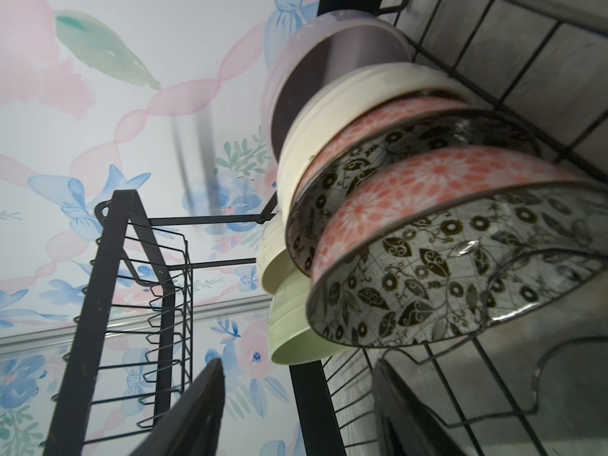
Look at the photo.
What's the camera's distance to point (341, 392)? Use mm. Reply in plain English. From where the picture was taken, point (341, 392) is about 391 mm away.
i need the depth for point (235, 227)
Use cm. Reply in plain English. The estimated depth of point (235, 227) from the camera is 50.0 cm.
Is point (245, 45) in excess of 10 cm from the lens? yep
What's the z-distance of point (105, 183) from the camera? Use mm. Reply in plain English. The camera is separated from point (105, 183) by 363 mm.
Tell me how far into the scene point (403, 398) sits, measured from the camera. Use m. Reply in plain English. Point (403, 398) is at a depth of 0.075 m.
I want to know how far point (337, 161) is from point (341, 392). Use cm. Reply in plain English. The Euclidean distance from point (337, 161) to point (341, 392) measures 39.2 cm.
